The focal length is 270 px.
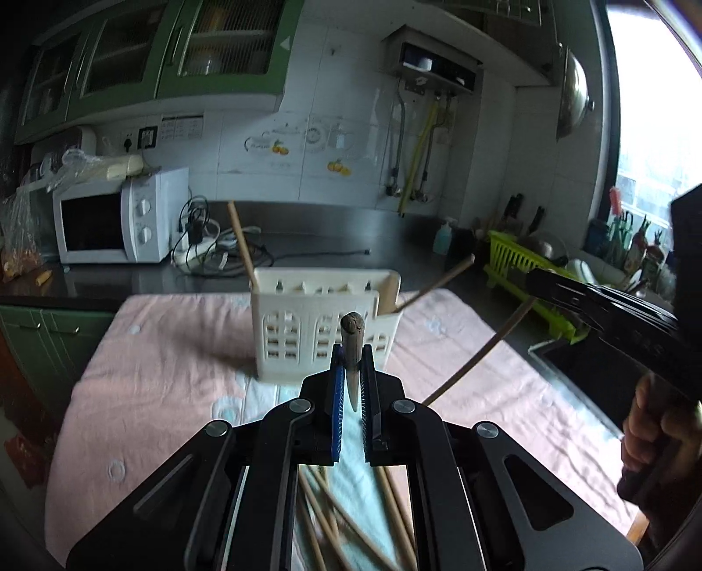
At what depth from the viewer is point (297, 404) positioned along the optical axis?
78mm

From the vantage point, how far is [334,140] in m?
0.955

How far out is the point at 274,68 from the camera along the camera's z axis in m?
0.519

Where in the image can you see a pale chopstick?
(479,355)

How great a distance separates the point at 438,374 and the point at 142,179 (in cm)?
79.5

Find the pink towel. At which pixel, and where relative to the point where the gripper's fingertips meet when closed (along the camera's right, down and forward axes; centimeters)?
(153, 377), offset (-28.1, 9.6, 15.6)

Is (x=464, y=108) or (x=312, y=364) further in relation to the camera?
(x=464, y=108)

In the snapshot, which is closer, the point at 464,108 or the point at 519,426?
the point at 519,426

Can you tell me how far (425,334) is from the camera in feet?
1.668

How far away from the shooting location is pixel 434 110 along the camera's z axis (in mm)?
935

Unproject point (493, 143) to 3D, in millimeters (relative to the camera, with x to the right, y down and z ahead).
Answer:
(627, -629, 977)

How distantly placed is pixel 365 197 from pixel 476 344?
80.2cm

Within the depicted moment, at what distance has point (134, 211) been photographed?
20.34 inches

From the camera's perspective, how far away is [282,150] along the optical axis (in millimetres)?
913

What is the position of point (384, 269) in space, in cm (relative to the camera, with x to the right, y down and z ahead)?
(9.6, -4.7, 84.6)

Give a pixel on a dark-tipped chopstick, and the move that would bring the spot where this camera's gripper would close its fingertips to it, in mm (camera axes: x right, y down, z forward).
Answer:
(352,346), offset (0, -9, -21)

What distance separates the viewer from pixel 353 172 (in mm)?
1038

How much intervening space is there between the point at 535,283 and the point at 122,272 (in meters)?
0.854

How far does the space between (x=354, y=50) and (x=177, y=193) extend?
33.82 inches

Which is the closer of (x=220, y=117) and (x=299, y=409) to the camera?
(x=299, y=409)
